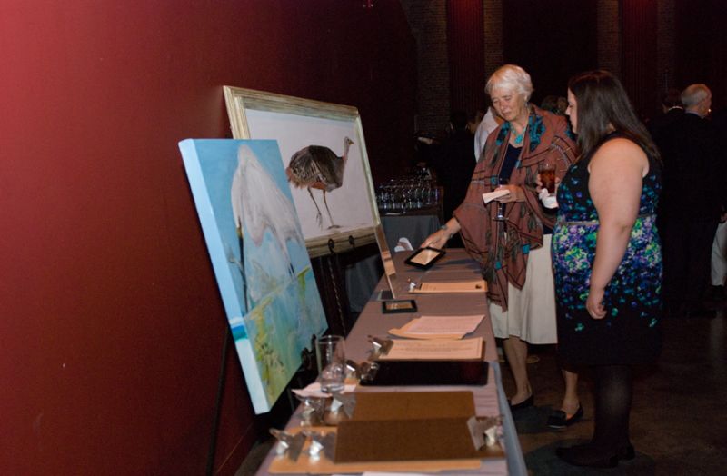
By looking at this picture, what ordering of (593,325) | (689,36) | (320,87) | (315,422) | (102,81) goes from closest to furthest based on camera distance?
1. (315,422)
2. (102,81)
3. (593,325)
4. (320,87)
5. (689,36)

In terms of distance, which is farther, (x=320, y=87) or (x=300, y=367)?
(x=320, y=87)

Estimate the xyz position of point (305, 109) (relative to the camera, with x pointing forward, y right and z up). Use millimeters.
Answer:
(3234, -259, 577)

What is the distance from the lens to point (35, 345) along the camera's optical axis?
5.35 ft

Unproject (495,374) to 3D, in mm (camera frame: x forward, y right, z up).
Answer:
(1824, 334, -346)

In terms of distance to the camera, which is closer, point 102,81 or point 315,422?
point 315,422

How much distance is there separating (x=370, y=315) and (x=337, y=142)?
1.17m

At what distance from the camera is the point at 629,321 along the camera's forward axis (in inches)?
103

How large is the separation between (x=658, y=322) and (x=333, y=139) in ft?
5.34

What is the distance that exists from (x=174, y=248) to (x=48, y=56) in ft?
2.89

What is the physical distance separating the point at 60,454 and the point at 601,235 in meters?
1.77

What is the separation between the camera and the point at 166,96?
2447mm

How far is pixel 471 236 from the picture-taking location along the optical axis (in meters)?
3.44

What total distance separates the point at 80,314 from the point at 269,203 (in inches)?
23.0

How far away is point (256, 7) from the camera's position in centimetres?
336

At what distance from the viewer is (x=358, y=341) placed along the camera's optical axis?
2.18 metres

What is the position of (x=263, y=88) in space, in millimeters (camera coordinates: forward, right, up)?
(3439, -479, 713)

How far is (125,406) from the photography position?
81.2 inches

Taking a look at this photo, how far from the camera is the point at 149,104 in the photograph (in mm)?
2303

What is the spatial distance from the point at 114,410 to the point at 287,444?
0.80m

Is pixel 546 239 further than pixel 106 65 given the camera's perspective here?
Yes

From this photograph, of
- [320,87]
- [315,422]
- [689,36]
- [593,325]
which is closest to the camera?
[315,422]

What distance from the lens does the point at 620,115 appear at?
249 centimetres
